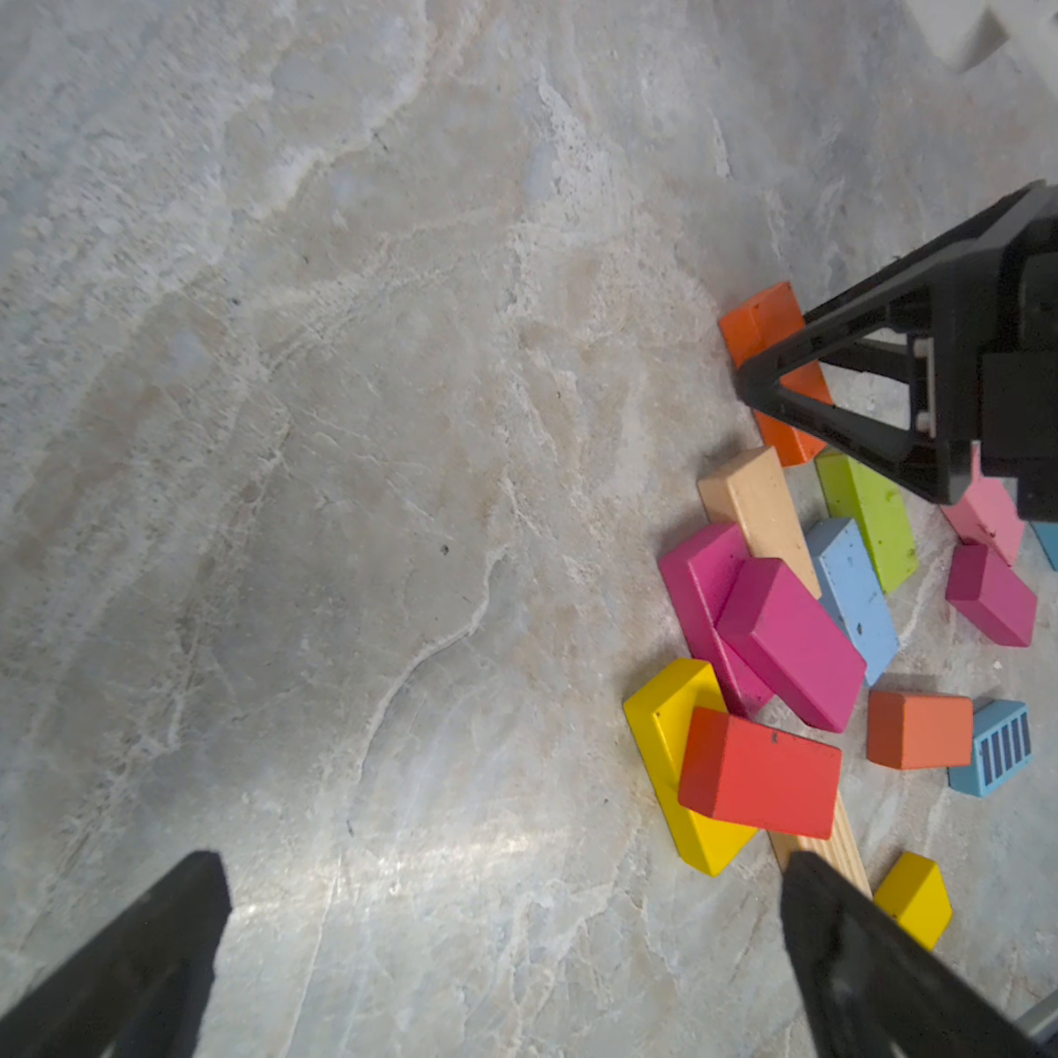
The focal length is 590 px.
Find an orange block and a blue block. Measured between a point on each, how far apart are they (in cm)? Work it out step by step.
Orange block: at (762, 321), depth ≈ 21.7 cm
Blue block: at (850, 589), depth ≈ 23.7 cm
Offset in the image plane ≈ 10.4 cm
Depth offset = 23.7 − 21.7 = 2.0 cm
Distance = √(offset in the image plane² + depth offset²) = √(10.4² + 2.0²) = 10.6 cm
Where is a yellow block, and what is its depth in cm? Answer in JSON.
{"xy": [680, 692], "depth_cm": 19.1}
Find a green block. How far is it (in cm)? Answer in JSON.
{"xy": [862, 497], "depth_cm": 24.5}
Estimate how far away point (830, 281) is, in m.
0.26
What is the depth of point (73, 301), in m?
0.13
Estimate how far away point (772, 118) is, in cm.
24.8
